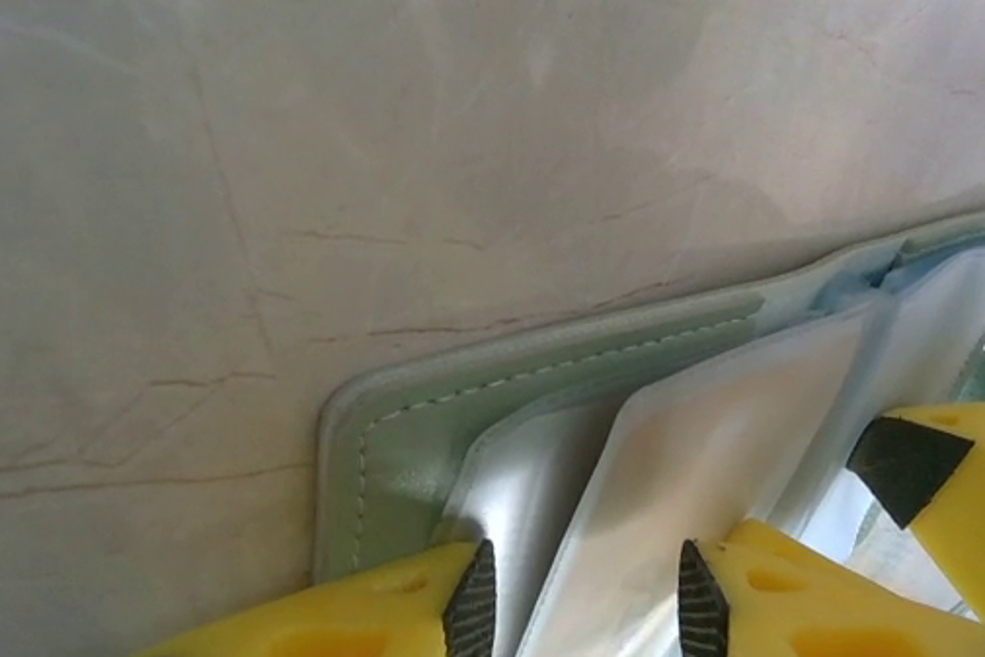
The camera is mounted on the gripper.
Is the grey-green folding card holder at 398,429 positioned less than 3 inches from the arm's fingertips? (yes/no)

Yes

